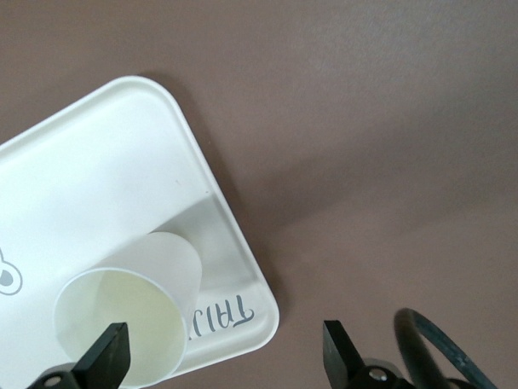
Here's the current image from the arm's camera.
Operator: Looking down the gripper's axis, how far ahead of the tips is the tray seen at x=112, y=171, in cm? Round it. Leave out the unit.
Robot: 8
Operator: in gripper frame, up/down to the tray seen at x=112, y=171, in cm? Round it. Leave out the unit. Use signs: + is up.
Robot: 8
Operator: The tray seen at x=112, y=171, left of the hand or right of it?
Robot: left
